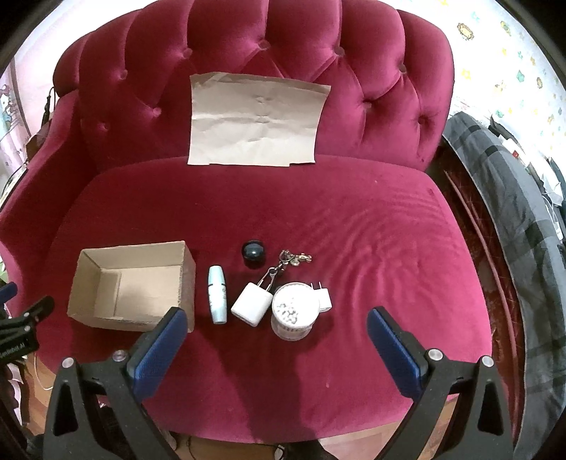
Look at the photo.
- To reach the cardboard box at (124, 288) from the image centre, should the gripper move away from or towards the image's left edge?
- towards
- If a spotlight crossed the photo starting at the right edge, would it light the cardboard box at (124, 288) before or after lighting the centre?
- after
